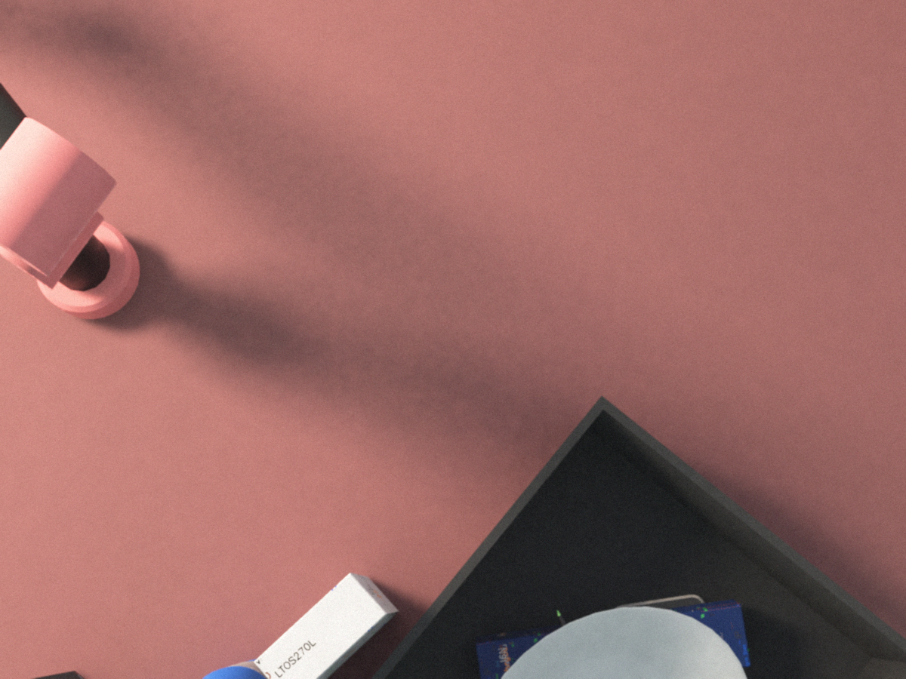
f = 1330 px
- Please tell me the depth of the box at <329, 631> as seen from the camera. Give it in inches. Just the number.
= 35.2
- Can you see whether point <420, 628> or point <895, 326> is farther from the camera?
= point <895, 326>
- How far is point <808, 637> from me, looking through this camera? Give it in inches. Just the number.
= 41.6
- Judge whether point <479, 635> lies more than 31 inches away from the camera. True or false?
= True.
